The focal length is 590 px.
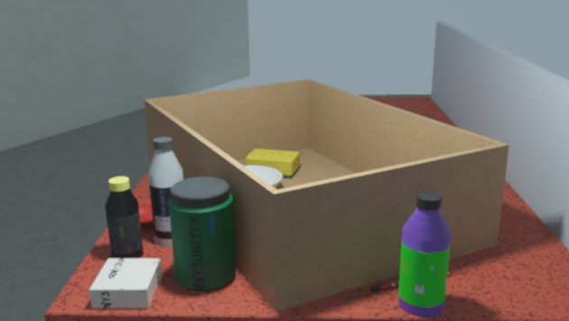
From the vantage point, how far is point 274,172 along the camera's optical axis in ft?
3.953

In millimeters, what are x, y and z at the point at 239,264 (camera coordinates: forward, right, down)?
(881, -68, 157)

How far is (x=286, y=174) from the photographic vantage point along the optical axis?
124.5cm

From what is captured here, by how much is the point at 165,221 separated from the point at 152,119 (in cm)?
31.7

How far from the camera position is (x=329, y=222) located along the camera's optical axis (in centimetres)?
78.2

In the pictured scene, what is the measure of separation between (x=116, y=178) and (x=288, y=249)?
0.312 m

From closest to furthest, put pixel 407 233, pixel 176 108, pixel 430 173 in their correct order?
pixel 407 233
pixel 430 173
pixel 176 108

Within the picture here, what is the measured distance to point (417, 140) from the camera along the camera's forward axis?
107.6 cm

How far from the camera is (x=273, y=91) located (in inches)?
53.43

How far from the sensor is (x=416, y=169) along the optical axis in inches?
32.60

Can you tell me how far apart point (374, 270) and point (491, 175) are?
236 millimetres

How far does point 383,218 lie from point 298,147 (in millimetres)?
628

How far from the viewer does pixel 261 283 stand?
0.813m

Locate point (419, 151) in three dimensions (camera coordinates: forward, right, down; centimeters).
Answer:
(107.4, 24.5, -1.6)

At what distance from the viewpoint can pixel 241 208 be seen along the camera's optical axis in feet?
2.730

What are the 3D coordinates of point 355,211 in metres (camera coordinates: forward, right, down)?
(0.797, 0.095, 0.069)

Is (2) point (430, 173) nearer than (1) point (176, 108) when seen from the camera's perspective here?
Yes

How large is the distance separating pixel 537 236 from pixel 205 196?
22.23 inches

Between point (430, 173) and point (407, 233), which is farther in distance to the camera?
point (430, 173)

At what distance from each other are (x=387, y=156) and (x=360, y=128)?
0.326 ft

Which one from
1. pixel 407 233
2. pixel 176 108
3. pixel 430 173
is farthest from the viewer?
pixel 176 108

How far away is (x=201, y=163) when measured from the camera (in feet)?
3.153
